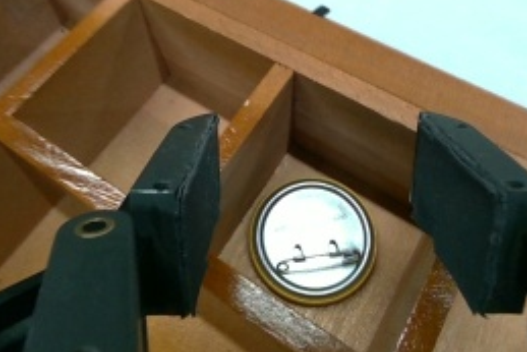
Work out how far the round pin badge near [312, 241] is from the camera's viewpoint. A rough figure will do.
It's 0.15 meters away.
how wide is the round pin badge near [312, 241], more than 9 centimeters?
no
